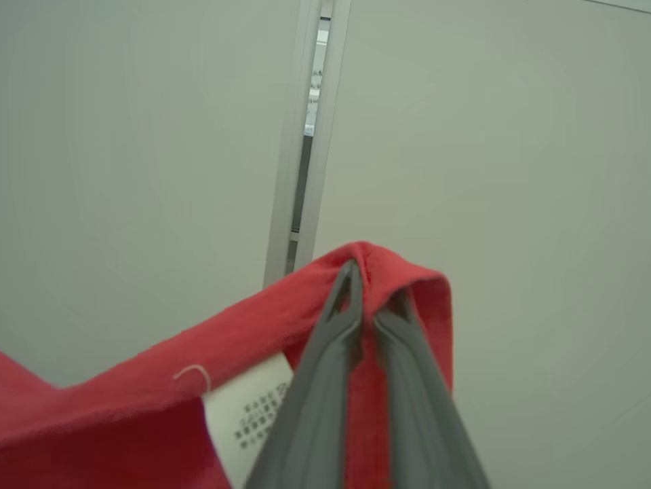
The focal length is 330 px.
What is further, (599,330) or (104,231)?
(104,231)

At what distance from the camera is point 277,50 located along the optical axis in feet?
2.067

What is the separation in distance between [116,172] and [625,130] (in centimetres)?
95.3

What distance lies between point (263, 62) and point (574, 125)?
22.66 inches

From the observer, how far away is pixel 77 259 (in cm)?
71.1

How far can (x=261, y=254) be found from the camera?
2.139 ft

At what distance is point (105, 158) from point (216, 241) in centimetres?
27.9

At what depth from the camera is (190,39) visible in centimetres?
65.4

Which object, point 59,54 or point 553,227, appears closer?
point 553,227

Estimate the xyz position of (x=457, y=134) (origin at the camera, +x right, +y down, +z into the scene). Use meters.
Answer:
(0.238, -0.198, 0.589)

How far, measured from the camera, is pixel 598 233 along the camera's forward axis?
0.556 m

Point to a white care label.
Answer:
(252, 407)

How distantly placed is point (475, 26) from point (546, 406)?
2.318 feet

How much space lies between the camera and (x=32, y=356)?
740 millimetres

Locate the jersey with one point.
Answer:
(56,421)

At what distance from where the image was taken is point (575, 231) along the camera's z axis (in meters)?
0.563

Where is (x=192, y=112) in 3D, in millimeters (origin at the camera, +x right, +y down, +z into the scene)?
(-251, -251, 659)

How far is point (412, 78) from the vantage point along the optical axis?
0.596 m

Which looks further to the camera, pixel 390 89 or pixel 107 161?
pixel 107 161
